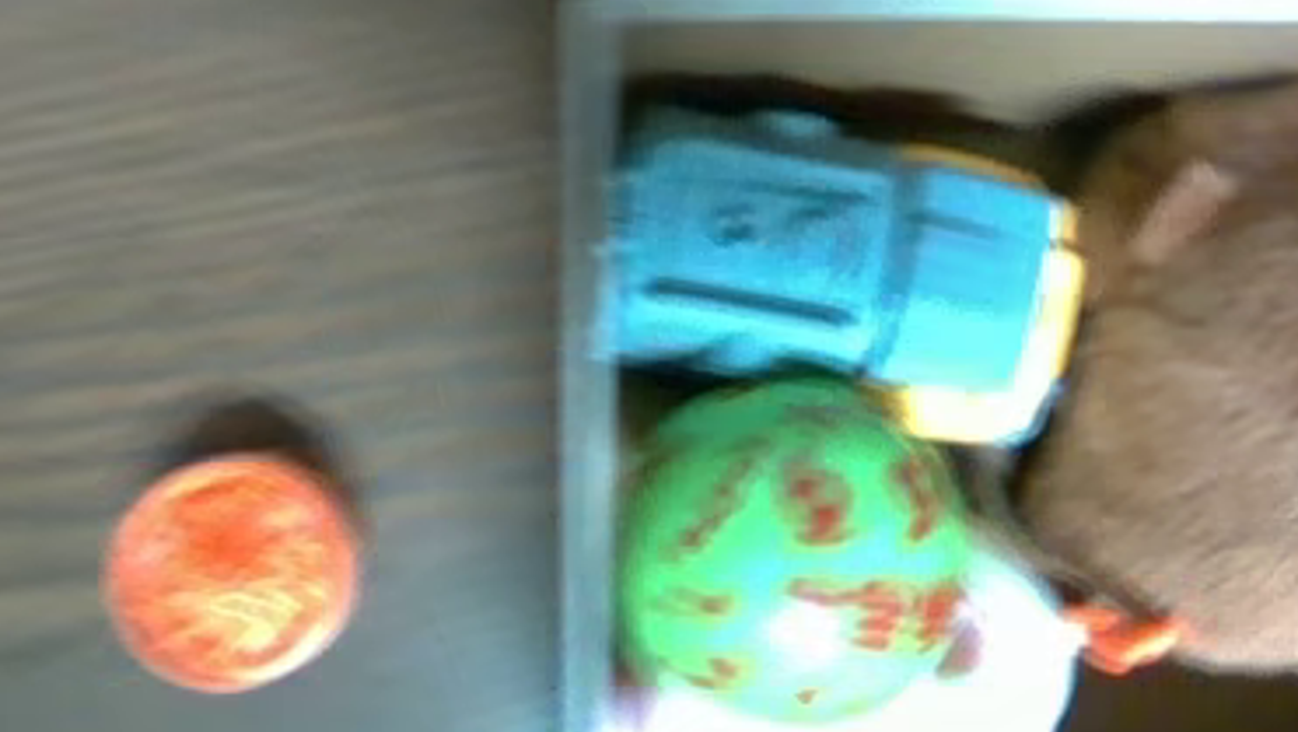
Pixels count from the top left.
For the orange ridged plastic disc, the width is 5.7 cm.
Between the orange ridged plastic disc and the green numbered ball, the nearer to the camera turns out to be the green numbered ball.
